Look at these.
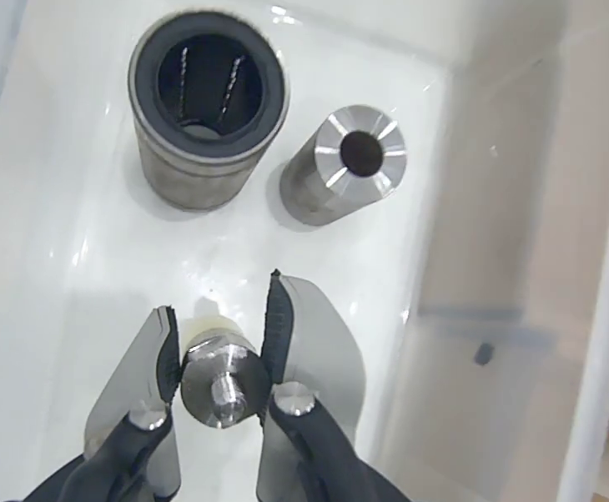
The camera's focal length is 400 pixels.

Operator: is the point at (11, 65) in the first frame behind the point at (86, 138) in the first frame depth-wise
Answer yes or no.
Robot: no
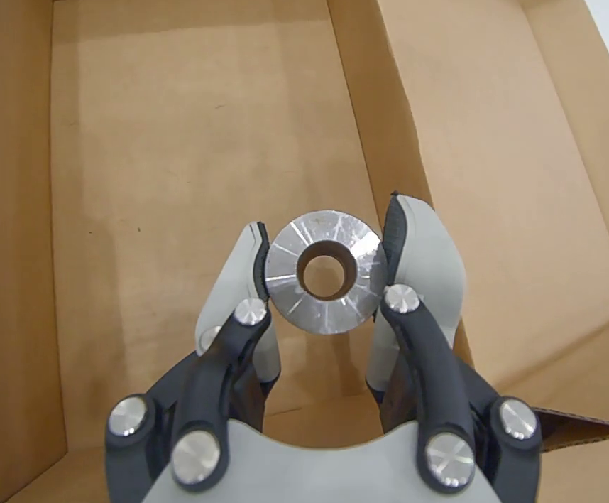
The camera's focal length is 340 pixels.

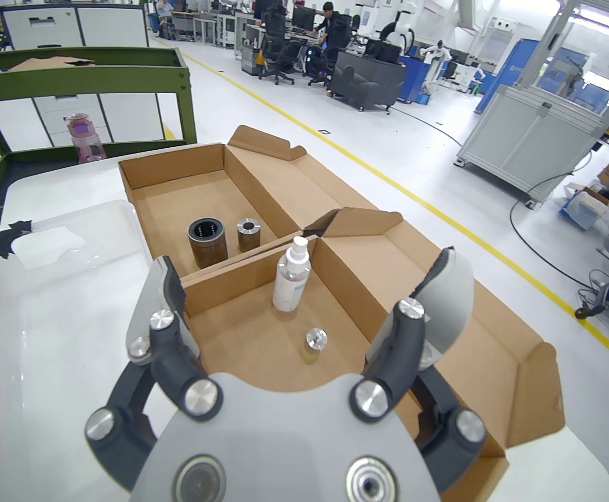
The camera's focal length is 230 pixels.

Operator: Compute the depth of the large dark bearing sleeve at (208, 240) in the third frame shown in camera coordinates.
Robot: roughly 31.8 cm
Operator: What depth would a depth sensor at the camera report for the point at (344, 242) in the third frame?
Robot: roughly 38.0 cm
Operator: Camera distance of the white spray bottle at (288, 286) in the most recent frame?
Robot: roughly 28.2 cm
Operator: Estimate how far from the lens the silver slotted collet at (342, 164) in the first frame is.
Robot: roughly 16.4 cm
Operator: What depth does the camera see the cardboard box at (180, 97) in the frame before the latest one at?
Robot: roughly 23.3 cm
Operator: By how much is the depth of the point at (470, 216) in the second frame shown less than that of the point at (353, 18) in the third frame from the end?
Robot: 5.0 cm
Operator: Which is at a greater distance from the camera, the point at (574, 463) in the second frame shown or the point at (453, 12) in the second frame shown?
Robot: the point at (453, 12) in the second frame shown
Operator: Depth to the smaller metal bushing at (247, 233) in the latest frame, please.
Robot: roughly 36.5 cm
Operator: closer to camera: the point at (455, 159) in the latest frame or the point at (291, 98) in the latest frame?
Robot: the point at (455, 159) in the latest frame
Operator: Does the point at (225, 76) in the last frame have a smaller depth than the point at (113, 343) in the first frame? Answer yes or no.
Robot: no
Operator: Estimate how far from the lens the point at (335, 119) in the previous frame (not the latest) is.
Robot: roughly 23.7 cm
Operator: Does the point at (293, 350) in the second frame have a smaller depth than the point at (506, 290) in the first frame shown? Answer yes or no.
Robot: no
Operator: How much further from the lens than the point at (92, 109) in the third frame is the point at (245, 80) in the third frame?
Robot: roughly 205.2 cm
